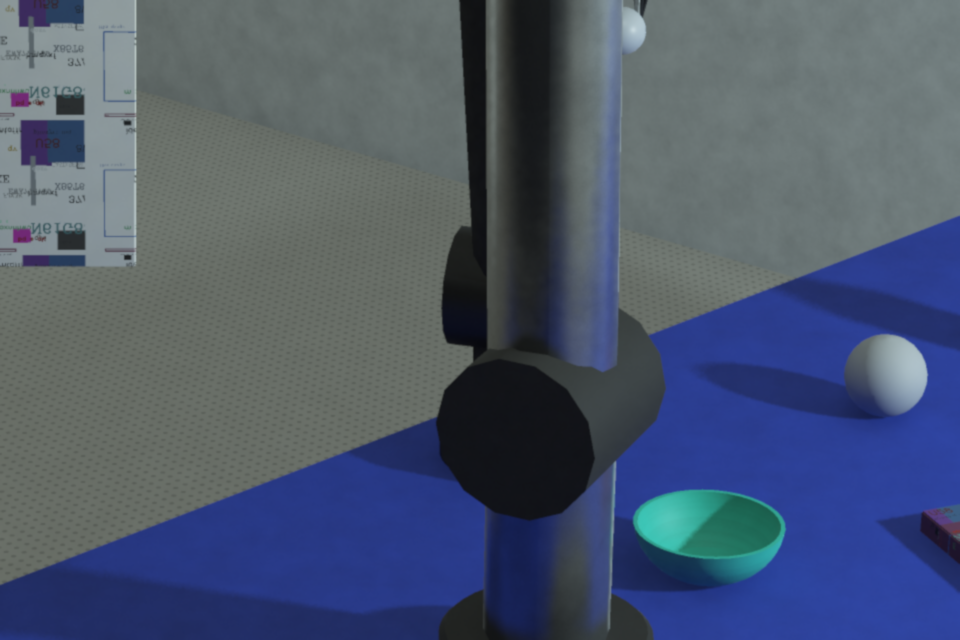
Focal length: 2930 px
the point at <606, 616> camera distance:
1.89 m
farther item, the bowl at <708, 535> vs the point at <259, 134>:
The point at <259, 134>
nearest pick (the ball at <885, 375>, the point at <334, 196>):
The ball at <885, 375>
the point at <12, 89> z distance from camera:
1.96 m
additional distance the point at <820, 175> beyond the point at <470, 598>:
2.85 m
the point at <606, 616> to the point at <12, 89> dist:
0.53 m
